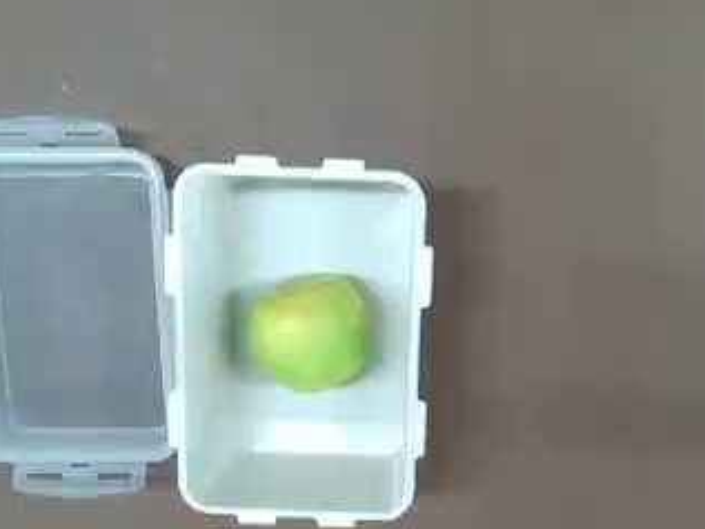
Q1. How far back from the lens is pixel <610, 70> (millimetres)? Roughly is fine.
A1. 596

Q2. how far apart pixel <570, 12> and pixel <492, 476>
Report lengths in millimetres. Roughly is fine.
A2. 336

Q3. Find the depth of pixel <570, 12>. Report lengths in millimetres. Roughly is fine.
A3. 595

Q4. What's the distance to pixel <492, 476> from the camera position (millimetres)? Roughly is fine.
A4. 633

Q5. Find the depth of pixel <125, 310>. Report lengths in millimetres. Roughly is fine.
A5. 648

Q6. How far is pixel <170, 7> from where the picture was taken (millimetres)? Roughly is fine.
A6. 622

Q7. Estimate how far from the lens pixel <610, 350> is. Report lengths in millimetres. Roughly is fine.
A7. 614

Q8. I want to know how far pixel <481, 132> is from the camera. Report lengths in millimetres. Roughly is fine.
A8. 609

